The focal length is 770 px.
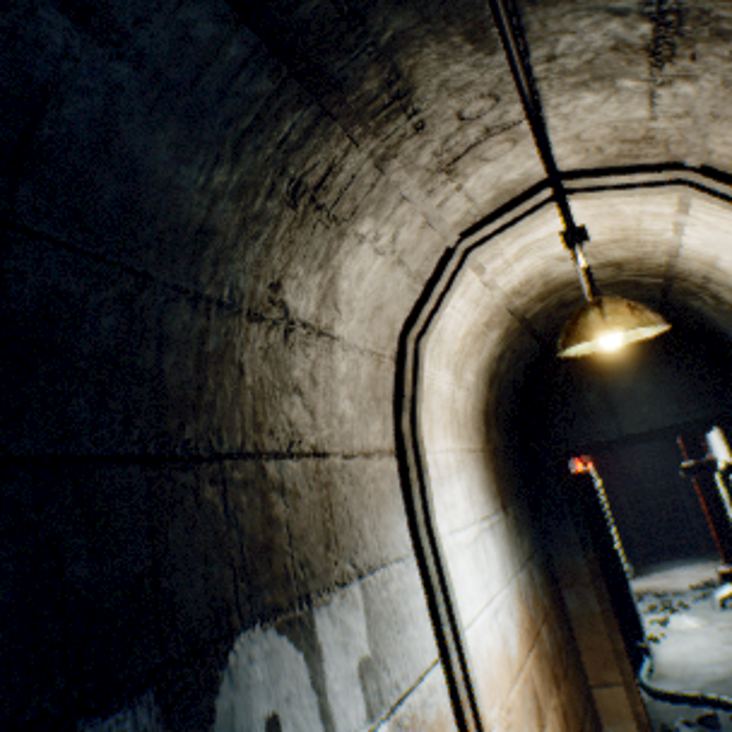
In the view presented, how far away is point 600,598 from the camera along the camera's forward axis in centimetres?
602

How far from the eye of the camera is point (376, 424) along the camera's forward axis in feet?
8.89

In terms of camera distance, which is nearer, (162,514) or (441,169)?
(162,514)

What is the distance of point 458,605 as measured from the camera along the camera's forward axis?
10.6 feet

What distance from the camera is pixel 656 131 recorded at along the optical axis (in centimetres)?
244

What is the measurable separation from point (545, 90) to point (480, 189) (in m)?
0.57

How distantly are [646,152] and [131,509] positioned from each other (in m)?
2.12

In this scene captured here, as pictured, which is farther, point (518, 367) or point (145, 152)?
point (518, 367)

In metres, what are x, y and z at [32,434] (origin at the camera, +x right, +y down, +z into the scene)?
(-0.48, 0.09, 1.09)

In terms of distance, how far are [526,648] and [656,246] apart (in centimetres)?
211

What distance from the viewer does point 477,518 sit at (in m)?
4.05

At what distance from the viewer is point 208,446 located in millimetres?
1582

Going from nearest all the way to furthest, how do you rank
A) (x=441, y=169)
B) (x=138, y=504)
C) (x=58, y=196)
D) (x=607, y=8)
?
1. (x=58, y=196)
2. (x=138, y=504)
3. (x=607, y=8)
4. (x=441, y=169)

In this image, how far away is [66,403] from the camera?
1.16 m

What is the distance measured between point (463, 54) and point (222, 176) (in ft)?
2.32

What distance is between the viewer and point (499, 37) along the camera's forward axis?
177 centimetres

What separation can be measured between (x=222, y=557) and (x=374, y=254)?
3.71 feet

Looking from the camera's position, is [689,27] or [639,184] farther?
[639,184]

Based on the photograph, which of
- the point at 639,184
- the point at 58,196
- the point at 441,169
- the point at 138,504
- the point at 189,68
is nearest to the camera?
the point at 58,196

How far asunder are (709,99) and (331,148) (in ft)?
3.56

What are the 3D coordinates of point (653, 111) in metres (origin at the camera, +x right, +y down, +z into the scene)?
(0.84, -0.77, 2.29)

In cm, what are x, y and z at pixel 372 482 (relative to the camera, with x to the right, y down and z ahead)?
(0, 35, 257)

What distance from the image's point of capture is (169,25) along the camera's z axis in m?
1.14
